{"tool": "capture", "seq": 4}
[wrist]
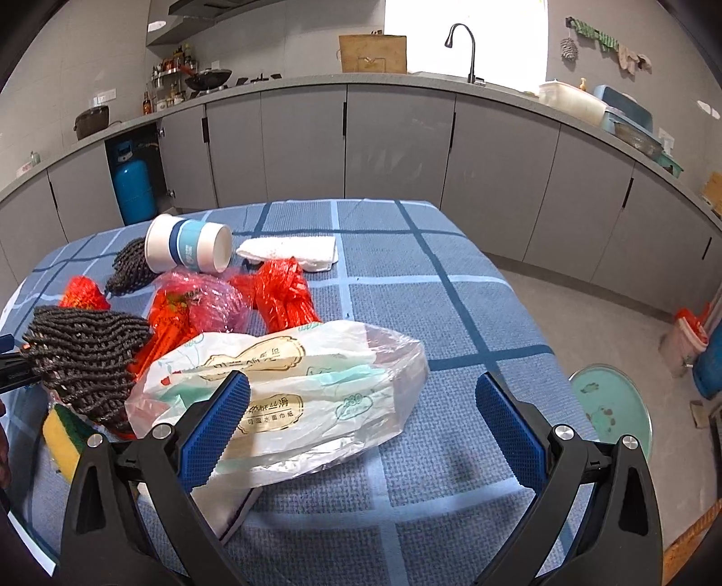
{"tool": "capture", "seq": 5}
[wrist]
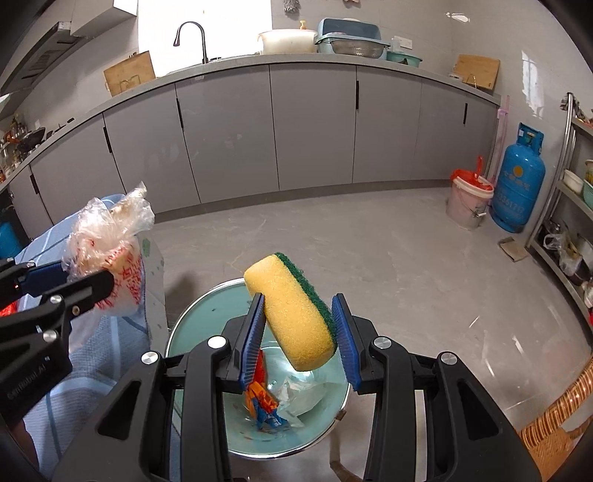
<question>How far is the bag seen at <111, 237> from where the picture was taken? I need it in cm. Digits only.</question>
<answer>11.2</answer>
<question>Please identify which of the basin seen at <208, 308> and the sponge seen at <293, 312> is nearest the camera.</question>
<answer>sponge</answer>
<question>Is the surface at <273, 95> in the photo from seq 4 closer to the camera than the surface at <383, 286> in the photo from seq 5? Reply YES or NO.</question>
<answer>NO.</answer>
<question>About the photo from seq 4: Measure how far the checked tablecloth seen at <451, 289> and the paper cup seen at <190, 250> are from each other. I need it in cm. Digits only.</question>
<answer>27.2</answer>
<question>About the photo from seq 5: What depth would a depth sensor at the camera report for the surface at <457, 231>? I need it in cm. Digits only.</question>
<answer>100.3</answer>
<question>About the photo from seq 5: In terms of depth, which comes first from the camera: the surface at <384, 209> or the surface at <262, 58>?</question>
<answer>surface at <262, 58></answer>
